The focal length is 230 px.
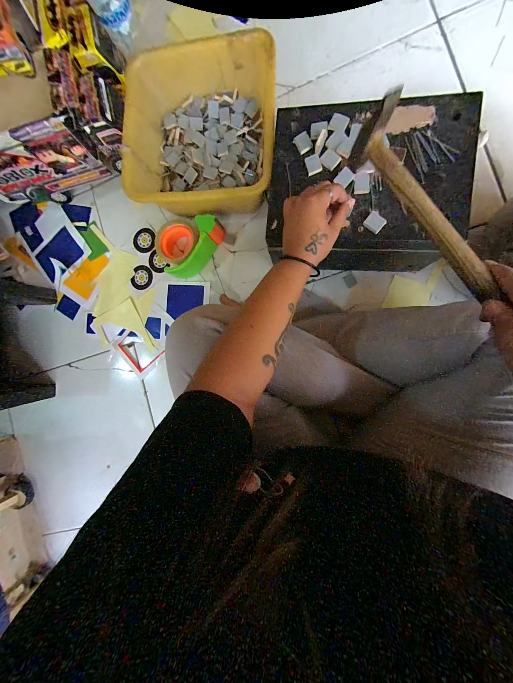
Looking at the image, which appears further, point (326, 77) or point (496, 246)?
point (326, 77)

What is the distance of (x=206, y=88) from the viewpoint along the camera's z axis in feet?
1.51

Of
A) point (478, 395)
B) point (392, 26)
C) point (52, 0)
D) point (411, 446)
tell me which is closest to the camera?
point (478, 395)

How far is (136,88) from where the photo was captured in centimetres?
43.3

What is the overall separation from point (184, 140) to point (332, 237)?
0.40 m

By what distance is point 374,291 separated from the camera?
45.5cm

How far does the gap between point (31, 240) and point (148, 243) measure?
34.7 centimetres

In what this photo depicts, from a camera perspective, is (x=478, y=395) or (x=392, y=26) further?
(x=392, y=26)

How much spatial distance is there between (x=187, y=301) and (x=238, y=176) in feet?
0.88

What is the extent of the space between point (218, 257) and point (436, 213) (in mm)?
414

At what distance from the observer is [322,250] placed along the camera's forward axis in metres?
0.30

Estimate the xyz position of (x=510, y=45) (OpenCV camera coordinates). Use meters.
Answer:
(0.458, -0.535, 0.421)

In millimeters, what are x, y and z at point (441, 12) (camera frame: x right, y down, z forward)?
(351, -625, 442)

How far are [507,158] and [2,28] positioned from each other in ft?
2.72

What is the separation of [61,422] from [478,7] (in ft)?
4.19

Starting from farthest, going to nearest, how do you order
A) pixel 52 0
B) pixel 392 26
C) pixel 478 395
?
pixel 392 26
pixel 52 0
pixel 478 395

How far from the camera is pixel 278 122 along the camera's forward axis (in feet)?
1.17

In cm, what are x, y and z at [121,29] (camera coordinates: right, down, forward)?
(-24.0, -55.4, 41.3)

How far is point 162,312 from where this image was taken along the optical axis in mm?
545

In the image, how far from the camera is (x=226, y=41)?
1.303 feet

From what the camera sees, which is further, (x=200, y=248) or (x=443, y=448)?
(x=200, y=248)

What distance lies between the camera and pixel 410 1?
0.44m

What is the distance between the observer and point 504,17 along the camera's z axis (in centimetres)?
42.2
